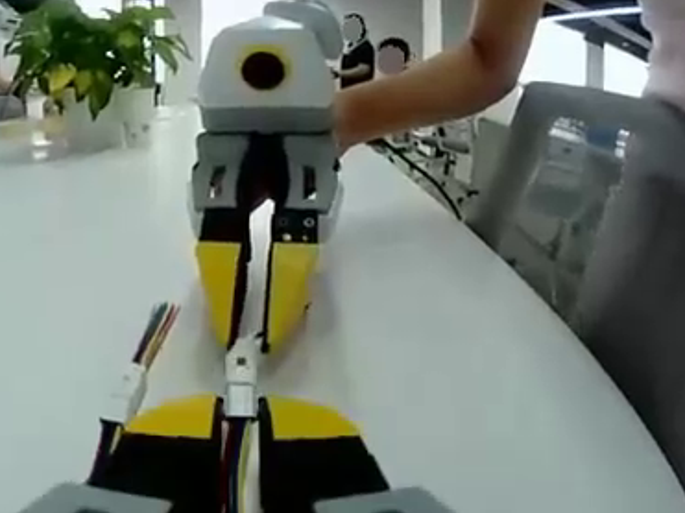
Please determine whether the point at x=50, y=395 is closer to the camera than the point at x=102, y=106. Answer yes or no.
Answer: yes
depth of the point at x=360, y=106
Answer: 0.313 m or so.
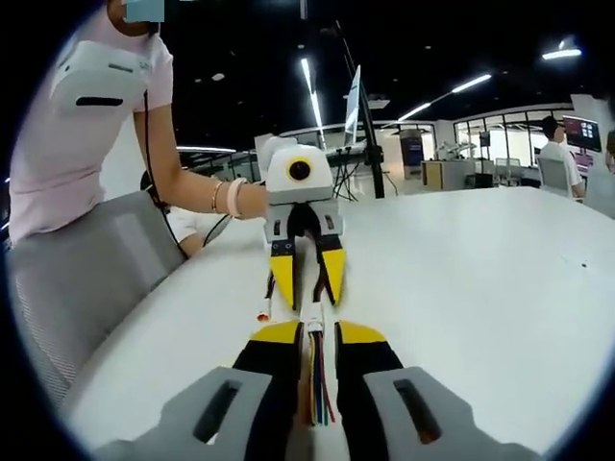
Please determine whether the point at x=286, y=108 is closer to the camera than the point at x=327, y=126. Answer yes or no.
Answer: yes
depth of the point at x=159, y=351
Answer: 0.120 m or so.
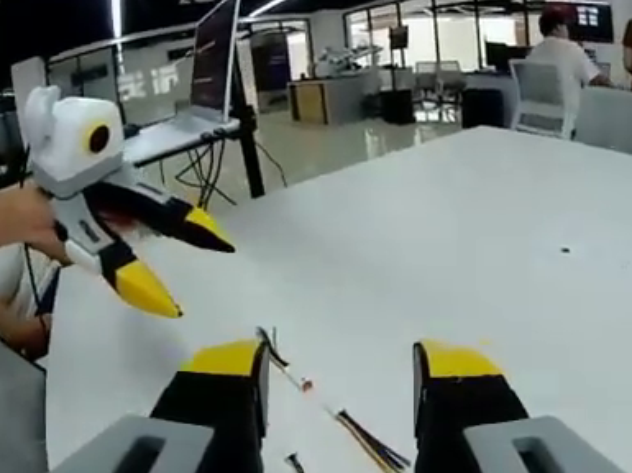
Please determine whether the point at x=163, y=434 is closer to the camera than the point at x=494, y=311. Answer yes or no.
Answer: yes
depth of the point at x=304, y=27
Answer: 5.125 m or so.
